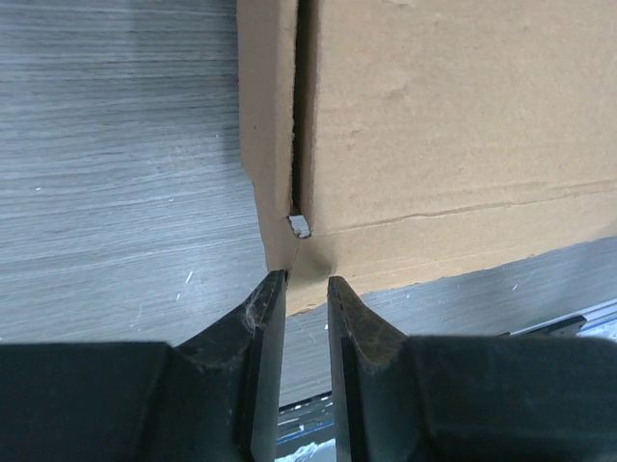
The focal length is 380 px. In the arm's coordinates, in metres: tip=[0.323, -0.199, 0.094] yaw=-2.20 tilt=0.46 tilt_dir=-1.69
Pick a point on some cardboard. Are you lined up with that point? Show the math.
Cardboard: at (450, 151)
Spot straight below the gripper: (303, 275)
Offset right in the image: about 0.057 m
Offset up in the image: about 0.044 m
Image right, in the arm's axes = (cos(yaw), sin(yaw)) = (cos(-2.20), sin(-2.20)) = (-0.589, -0.808)
Image up, in the arm's axes = (-sin(yaw), cos(yaw)) = (0.808, -0.589)
Move = offset right * image right + offset up * image up = 0.057 * (-0.589, -0.808) + 0.044 * (0.808, -0.589) = (0.002, -0.072) m
Goal = tip + move = (0.323, -0.199) + (0.002, -0.072) = (0.325, -0.271) m
Distance to move = sqrt(0.002^2 + (-0.072)^2) = 0.072 m
Lined up (within 0.02 m)? 0.072 >= 0.02, so no
